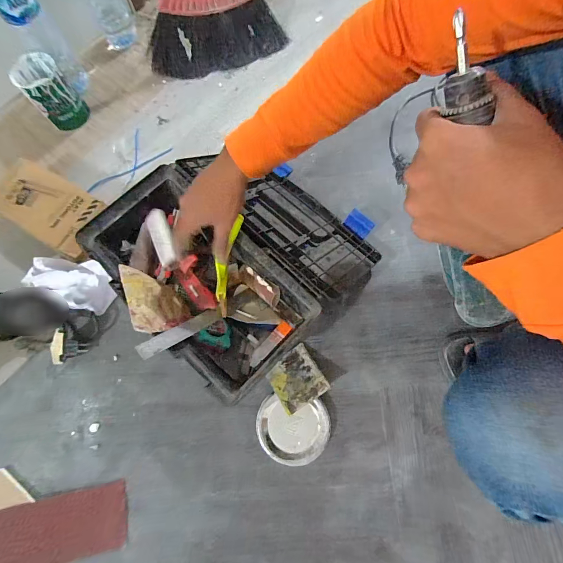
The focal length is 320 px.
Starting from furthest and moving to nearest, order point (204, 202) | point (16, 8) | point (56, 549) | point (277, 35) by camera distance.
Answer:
point (277, 35)
point (16, 8)
point (56, 549)
point (204, 202)

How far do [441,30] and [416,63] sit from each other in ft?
0.12

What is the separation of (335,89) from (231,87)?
585mm

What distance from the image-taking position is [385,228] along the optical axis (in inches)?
26.58

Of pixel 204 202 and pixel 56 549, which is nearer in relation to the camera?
pixel 204 202

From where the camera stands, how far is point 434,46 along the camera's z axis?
0.30 meters

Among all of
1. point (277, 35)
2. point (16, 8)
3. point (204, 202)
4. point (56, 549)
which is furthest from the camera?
point (277, 35)

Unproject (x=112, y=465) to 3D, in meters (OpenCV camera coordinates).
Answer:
(-0.297, 0.325, 0.558)

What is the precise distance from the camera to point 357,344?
61.4 centimetres

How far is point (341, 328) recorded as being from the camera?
622mm

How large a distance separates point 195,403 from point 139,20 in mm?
1022

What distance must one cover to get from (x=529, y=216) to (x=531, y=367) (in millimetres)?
137

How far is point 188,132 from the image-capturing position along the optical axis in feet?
2.55

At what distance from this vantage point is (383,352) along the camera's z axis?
60.7 cm

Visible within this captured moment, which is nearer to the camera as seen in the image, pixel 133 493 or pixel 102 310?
pixel 133 493

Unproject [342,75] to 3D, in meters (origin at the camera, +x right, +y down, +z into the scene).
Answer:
(0.065, -0.220, 0.338)

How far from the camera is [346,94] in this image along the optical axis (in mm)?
349

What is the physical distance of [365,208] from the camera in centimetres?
68.7

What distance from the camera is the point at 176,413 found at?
1.902 ft

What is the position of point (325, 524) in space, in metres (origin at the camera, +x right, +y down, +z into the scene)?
(0.073, 0.406, 0.528)

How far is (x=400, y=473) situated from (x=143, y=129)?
916 millimetres

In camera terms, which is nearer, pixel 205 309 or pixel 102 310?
pixel 205 309

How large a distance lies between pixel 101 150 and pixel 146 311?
0.51m
